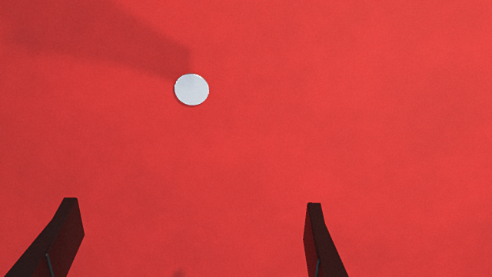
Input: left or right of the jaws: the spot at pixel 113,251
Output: left
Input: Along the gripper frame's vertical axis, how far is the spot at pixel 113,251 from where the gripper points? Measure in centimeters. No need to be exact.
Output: 11 centimeters down
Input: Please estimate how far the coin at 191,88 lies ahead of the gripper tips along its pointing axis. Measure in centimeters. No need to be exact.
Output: about 9 centimeters
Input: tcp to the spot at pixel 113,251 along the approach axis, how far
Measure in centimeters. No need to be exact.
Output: about 9 centimeters
